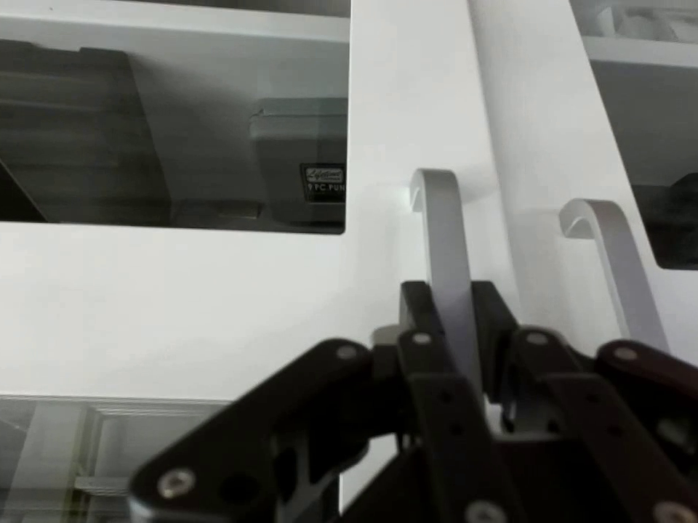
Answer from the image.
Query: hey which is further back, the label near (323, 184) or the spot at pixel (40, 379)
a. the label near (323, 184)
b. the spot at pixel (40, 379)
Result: a
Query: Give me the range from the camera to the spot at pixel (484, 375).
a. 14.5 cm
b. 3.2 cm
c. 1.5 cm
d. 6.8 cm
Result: a
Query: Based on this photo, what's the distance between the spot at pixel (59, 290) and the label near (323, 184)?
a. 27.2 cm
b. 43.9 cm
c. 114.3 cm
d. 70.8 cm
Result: a
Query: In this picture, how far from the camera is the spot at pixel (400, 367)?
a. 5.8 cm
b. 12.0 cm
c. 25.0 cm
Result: b
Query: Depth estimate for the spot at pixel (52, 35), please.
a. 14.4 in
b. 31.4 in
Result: a
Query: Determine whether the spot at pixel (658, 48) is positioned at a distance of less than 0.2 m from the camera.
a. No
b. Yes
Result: a
